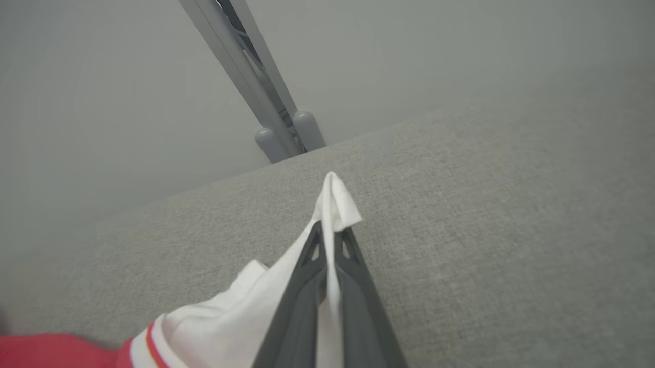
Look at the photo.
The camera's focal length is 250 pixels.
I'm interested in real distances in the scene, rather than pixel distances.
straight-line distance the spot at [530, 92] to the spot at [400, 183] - 10.3cm.
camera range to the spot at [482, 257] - 10.0cm.
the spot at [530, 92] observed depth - 15.2cm.
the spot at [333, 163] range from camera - 17.1cm.
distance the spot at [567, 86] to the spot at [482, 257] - 13.1cm.
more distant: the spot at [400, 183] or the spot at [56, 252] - The spot at [56, 252].
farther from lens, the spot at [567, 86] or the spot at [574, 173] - The spot at [567, 86].
